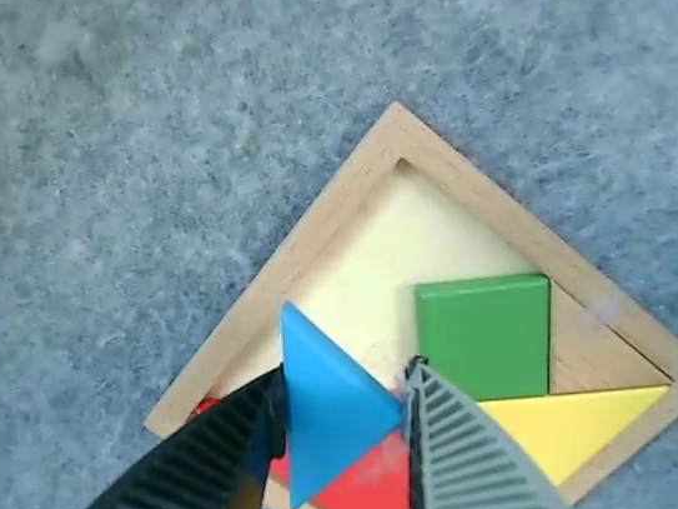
Which side of the blue triangle near (342, 412), left or right in the camera view, faces away from the green square?
Left.
If the yellow triangle near (562, 430) were nudged slightly leftward in the image, would it get farther sideways from the blue triangle near (342, 412)?
No.
Sweeping your gaze down the frame from its upper edge, which would you notice first, the green square or the yellow triangle near (562, 430)?
The green square.
Suppose another picture is butted against this photo's left edge. Is the green square nearer that shared border than the opposite edge?
No.
